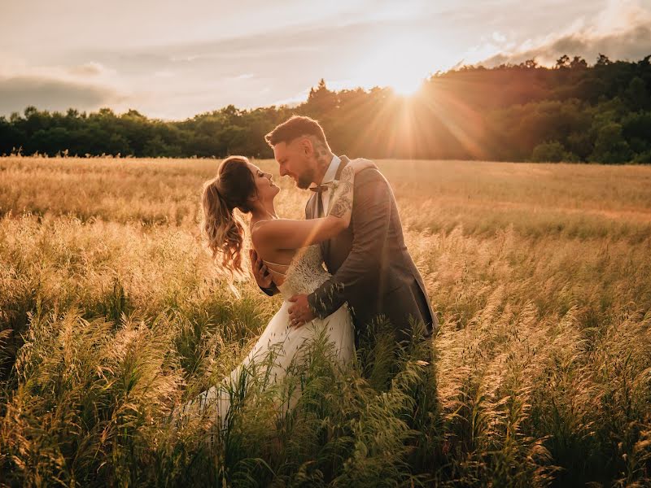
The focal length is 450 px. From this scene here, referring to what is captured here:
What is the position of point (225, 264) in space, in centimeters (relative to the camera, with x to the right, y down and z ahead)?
(-86, 18, 393)

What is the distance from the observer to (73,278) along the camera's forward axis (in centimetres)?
501

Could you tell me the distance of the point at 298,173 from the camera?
12.3ft

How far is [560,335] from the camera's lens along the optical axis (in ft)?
12.2

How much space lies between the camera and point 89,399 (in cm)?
276

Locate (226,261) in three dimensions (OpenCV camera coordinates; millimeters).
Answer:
(-846, 150, 3895)

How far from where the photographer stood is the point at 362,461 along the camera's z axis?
6.93 feet

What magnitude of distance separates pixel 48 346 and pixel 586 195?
20.9 meters

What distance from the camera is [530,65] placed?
7758cm

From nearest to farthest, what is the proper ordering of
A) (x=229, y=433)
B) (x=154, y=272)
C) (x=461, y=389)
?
(x=229, y=433), (x=461, y=389), (x=154, y=272)

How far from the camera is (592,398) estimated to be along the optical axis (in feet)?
9.60

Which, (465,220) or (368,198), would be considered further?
(465,220)

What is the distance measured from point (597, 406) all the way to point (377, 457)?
168cm

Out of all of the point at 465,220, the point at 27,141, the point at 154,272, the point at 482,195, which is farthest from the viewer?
the point at 27,141

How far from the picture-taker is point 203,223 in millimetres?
3830

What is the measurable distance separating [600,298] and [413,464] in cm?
453

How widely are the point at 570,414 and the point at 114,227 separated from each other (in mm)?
7497

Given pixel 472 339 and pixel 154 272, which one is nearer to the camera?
pixel 472 339

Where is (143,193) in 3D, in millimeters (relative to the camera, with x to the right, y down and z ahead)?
(-5699, -1597, 14319)

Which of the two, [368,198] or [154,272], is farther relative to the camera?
[154,272]

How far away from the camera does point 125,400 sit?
267 centimetres

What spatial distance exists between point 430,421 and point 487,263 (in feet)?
16.9

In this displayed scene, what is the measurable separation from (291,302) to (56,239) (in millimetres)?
4590
